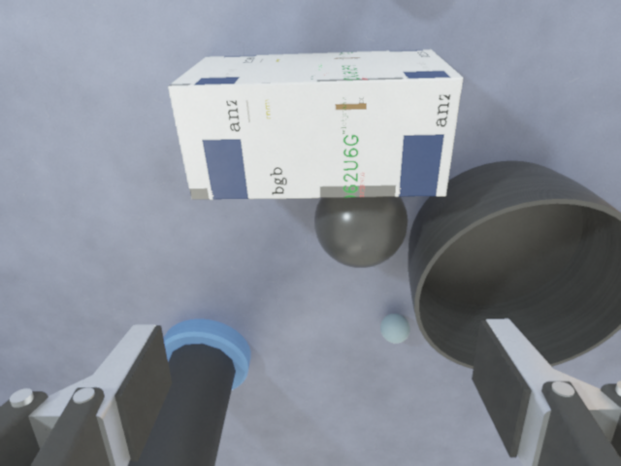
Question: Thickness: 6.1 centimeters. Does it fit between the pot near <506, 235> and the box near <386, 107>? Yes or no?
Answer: No

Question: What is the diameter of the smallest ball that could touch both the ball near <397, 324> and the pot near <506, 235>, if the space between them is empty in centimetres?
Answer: 3.2

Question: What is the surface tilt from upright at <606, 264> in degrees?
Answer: 5

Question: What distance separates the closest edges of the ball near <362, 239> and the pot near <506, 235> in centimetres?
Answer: 1.0

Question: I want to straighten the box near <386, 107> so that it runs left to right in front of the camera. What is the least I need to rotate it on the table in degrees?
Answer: 2

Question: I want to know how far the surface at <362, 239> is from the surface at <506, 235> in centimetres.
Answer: 13.9

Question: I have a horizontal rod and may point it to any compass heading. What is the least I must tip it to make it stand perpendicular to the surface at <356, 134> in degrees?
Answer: 90

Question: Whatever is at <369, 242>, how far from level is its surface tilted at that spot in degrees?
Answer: 9

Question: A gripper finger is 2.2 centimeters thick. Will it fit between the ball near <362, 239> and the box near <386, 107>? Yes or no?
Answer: No

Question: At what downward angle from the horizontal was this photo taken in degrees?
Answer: 58

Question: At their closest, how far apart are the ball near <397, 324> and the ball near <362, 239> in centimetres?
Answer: 8.5

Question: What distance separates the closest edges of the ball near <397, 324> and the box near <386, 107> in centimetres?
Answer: 15.6

